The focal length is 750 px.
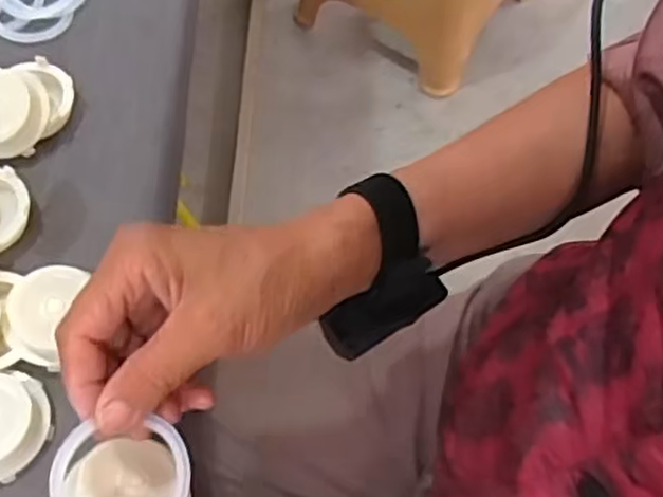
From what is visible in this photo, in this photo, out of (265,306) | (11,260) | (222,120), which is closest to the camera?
(265,306)

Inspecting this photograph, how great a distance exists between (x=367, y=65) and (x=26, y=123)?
1.015 meters

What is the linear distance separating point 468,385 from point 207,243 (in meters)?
0.215

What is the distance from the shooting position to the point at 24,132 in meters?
0.466

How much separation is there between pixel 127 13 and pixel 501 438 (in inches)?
15.49

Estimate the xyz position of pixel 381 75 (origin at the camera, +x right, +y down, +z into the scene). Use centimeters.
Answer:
(9.3, -32.8, 139.7)

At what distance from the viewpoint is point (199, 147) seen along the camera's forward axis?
1.211 m

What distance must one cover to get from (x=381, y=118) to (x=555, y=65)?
40.1cm

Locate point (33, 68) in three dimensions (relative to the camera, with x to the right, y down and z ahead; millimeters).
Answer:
(-200, -121, 492)

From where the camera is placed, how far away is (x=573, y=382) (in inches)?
13.09

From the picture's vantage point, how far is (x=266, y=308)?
12.61 inches

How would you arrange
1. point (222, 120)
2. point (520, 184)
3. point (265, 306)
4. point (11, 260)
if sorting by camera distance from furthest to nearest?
1. point (222, 120)
2. point (11, 260)
3. point (520, 184)
4. point (265, 306)

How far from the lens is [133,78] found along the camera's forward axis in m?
0.525

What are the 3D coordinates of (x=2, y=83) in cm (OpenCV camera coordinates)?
(-20.8, -10.5, 46.4)

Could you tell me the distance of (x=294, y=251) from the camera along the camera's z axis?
0.327 meters

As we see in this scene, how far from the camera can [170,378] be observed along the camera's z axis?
314 mm

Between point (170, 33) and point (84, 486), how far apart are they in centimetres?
34.8

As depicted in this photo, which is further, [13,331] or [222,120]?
[222,120]

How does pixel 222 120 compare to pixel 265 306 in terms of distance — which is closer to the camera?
pixel 265 306

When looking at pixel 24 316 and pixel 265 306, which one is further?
pixel 24 316

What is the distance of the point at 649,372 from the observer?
0.290 metres

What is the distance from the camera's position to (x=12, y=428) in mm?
385

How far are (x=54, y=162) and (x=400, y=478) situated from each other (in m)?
0.314
